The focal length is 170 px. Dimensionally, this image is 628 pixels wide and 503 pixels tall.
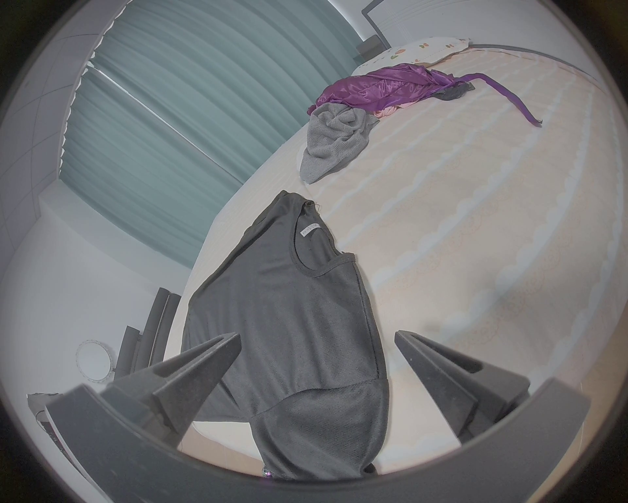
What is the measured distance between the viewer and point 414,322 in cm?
12.5

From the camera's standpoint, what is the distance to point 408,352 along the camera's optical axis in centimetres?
7.4

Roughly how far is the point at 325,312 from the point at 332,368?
61mm

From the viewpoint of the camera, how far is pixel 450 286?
0.12 metres

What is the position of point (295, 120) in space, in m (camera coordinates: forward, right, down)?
(1.224, -0.159, -1.119)

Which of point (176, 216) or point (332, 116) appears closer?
point (332, 116)

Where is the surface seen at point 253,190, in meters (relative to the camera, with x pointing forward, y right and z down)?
(0.808, -0.304, -0.313)

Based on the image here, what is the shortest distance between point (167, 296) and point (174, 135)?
1.92 meters

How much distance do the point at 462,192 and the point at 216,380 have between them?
0.26 m

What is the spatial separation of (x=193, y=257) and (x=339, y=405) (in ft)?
8.73

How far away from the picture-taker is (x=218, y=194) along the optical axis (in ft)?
5.17

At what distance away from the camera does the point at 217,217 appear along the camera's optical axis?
50.84 inches

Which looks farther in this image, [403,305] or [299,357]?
[299,357]

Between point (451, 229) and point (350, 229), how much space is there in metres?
0.12

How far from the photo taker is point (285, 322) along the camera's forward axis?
213mm

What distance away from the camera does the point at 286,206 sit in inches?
14.91

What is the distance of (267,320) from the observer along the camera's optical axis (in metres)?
0.24

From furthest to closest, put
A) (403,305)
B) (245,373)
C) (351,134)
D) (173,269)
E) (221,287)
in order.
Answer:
1. (173,269)
2. (221,287)
3. (351,134)
4. (245,373)
5. (403,305)

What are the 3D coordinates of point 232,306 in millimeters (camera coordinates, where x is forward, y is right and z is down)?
(330, -174, 116)

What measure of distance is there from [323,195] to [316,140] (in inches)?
5.46

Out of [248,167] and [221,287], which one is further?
[248,167]

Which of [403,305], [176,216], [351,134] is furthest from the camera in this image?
[176,216]

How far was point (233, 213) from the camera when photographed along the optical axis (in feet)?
2.78
